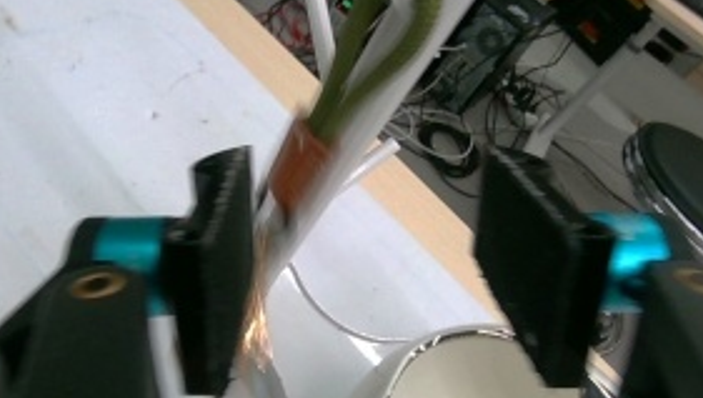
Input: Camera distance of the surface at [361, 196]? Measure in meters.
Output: 0.376 m
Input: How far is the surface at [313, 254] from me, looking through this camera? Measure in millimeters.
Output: 326 mm
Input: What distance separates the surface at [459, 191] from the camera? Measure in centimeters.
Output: 148.6 cm
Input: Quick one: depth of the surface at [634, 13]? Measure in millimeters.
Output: 2346 mm
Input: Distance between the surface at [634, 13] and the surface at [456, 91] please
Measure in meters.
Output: 1.146 m
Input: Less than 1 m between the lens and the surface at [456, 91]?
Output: no
